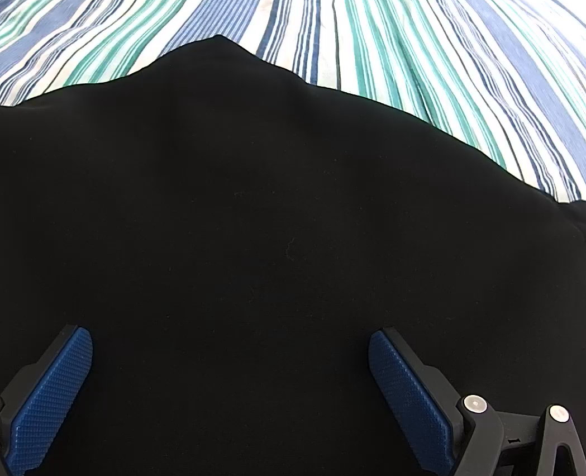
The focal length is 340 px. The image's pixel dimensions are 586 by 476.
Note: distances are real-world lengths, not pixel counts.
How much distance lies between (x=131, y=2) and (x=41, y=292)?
12.29 inches

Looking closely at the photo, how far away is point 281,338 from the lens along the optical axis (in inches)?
3.99

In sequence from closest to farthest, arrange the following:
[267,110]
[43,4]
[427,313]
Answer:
[427,313]
[267,110]
[43,4]

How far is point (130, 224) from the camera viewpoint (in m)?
0.113

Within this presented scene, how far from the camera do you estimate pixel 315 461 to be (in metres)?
0.084

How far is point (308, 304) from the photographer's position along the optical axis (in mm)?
108

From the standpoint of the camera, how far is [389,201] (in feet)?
0.443

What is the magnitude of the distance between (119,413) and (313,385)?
59 mm

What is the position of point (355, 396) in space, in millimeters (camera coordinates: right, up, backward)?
(21, -48, -96)

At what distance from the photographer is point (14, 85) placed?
183mm

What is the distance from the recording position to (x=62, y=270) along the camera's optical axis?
10.0cm

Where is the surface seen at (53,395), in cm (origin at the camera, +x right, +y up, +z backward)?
(-6.0, -4.2, -6.6)

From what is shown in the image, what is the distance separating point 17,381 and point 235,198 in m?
0.096

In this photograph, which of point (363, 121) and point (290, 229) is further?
point (363, 121)

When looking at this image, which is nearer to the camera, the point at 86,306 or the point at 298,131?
the point at 86,306

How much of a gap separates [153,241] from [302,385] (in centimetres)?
6.9

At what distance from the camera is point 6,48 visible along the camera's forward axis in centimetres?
21.8

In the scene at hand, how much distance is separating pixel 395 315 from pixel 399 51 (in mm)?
226

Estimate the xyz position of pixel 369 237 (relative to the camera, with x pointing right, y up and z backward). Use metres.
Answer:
(0.028, 0.000, -0.125)

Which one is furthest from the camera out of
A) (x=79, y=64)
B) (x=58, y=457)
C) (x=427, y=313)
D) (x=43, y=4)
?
(x=43, y=4)

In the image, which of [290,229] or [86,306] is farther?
[290,229]

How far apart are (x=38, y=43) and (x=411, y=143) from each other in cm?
33.3

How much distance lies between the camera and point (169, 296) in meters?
0.103
